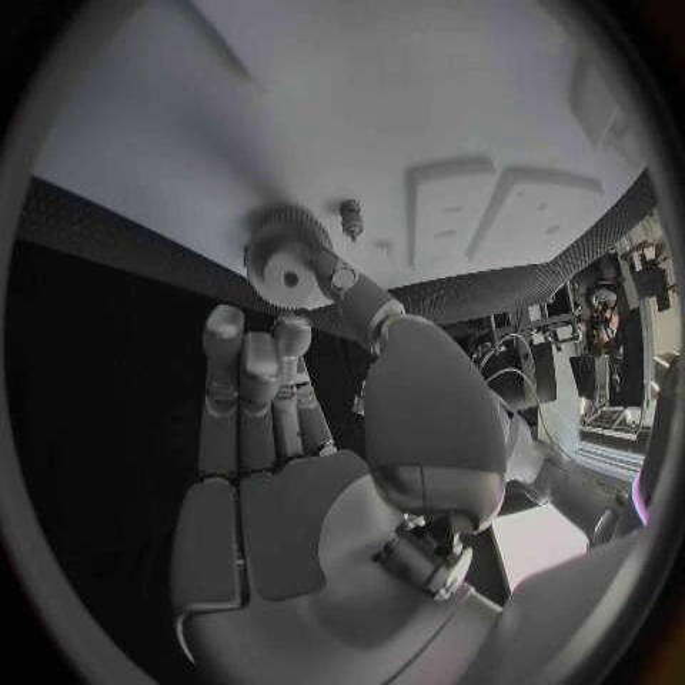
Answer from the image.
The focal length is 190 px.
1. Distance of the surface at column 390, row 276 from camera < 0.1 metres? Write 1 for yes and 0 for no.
0
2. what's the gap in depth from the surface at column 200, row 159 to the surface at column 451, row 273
about 0.152 metres
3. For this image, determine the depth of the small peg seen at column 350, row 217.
about 0.106 metres
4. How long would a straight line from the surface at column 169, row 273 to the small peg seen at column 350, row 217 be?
about 0.171 metres
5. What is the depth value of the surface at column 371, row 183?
about 0.095 metres
